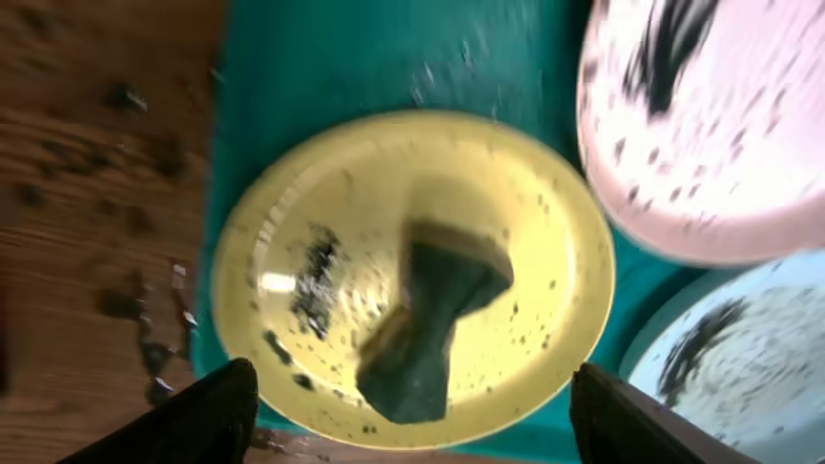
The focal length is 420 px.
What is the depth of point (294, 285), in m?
0.203
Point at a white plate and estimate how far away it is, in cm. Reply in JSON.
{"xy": [722, 142], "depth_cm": 18.4}
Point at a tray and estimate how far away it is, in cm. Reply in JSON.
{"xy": [335, 65], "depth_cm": 16.4}
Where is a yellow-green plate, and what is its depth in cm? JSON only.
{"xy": [348, 181], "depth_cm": 18.2}
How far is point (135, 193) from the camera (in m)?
0.184
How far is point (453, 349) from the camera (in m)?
0.229
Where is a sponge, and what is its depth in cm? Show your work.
Pixel: (432, 316)
Opposite edges: (394, 422), (468, 232)
Apparent size = √((468 − 394)² + (422 − 232)²) = 204 px
Actual size ≈ 9.7 cm
Distance = focal length × actual size / apparent size = 420 × 9.7 / 204 = 20.0 cm
